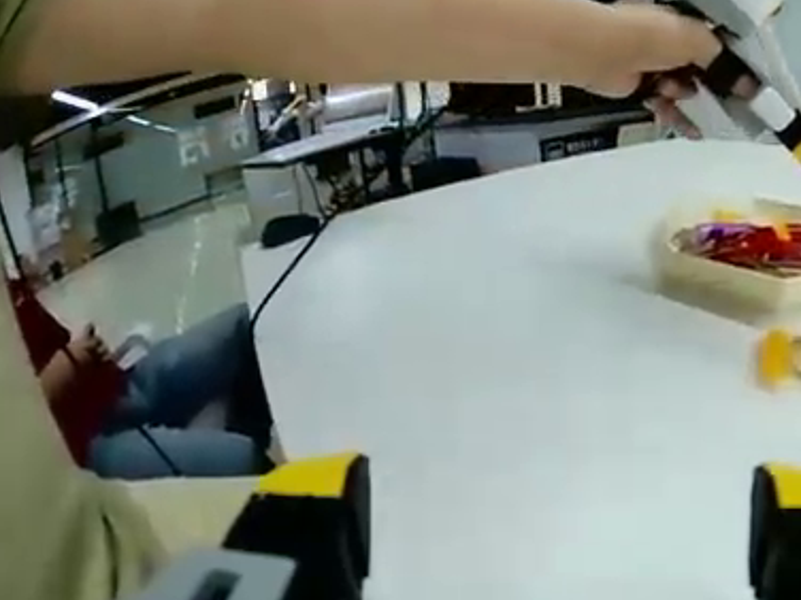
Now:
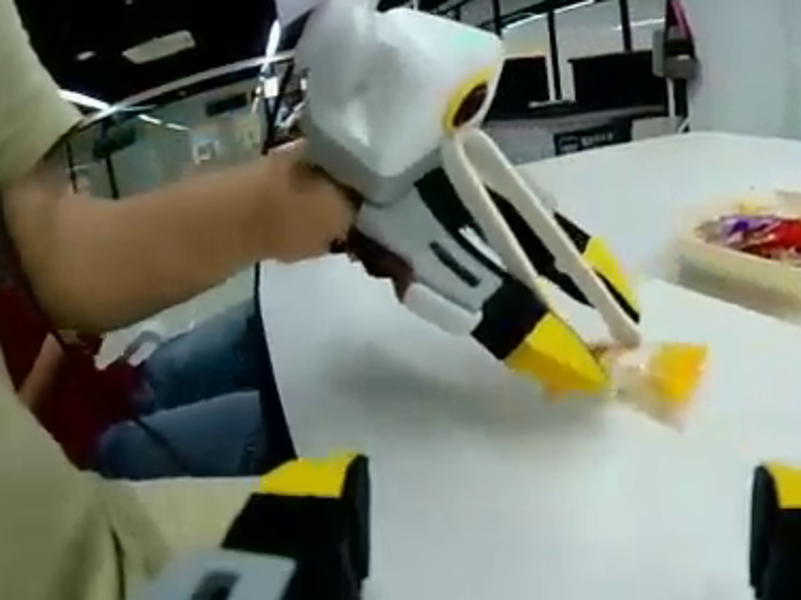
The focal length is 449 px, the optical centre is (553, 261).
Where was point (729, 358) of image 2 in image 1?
[708, 365]
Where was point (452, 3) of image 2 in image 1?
hidden
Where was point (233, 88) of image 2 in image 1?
[221, 90]
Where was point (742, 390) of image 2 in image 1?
[710, 393]
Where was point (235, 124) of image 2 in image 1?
[223, 126]
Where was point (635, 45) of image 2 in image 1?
hidden
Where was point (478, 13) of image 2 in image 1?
hidden
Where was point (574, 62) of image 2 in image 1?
hidden
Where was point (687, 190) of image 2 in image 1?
[666, 197]
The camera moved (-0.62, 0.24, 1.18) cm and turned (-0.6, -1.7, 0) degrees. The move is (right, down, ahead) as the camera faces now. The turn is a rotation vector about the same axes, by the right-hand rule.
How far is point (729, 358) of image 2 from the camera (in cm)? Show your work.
Same point in image 1: (708, 365)
Lens distortion: too large to triangulate
Depth by eye ~ 23.5 cm
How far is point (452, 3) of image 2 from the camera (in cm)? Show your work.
Same point in image 1: hidden, so can't triangulate
Depth by eye ~ 454.2 cm
